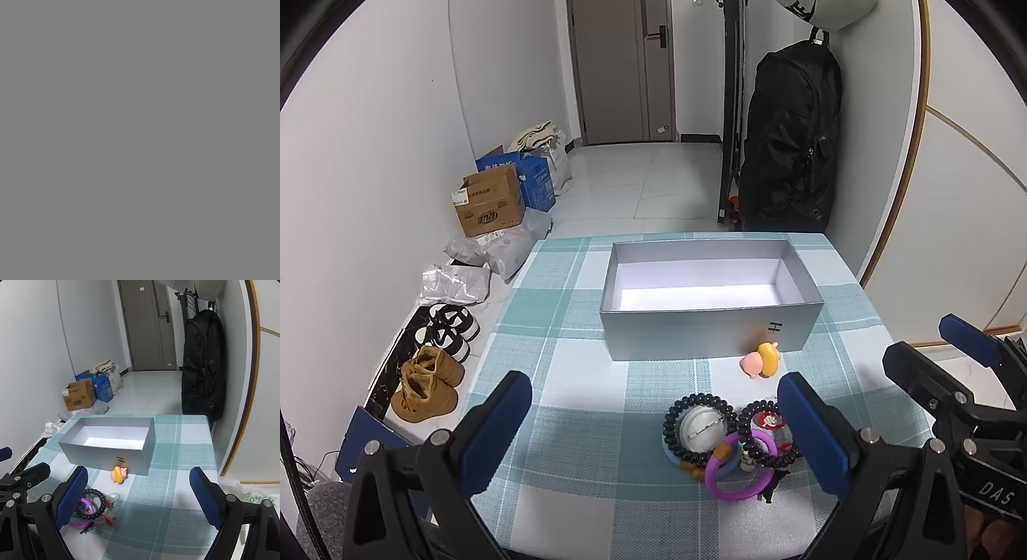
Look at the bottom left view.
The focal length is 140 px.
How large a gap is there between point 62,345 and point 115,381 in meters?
0.760

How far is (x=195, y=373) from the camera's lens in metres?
0.430

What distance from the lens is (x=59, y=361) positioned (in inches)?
44.46

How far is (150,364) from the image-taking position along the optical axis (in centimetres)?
246.2

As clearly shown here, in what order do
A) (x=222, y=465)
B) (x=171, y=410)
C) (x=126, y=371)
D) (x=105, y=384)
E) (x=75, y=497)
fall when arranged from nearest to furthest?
(x=75, y=497) → (x=222, y=465) → (x=171, y=410) → (x=105, y=384) → (x=126, y=371)

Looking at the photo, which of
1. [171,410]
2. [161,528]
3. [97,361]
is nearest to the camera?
[161,528]

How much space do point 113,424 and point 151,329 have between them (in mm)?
2377

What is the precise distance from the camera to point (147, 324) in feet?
6.713

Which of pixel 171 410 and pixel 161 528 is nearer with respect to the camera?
pixel 161 528

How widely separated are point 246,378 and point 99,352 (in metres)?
1.874

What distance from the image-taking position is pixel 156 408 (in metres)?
1.307

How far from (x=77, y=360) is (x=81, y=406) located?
22.91 inches

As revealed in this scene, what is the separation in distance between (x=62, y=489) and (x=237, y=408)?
40.3cm

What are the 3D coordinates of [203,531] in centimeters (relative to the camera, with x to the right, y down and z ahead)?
(8.6, 14.8, 13.4)

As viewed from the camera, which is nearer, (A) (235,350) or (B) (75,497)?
(B) (75,497)

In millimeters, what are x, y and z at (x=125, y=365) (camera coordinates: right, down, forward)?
(-262, -1017, 2537)

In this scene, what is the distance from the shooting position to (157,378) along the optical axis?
211.0 centimetres

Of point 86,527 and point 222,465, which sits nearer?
point 86,527

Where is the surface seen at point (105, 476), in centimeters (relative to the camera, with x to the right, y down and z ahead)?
(-6.5, 10.5, 24.8)

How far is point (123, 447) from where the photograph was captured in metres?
0.309

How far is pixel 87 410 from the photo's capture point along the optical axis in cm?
118.7

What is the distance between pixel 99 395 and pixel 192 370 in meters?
1.137

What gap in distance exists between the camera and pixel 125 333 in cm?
222.2
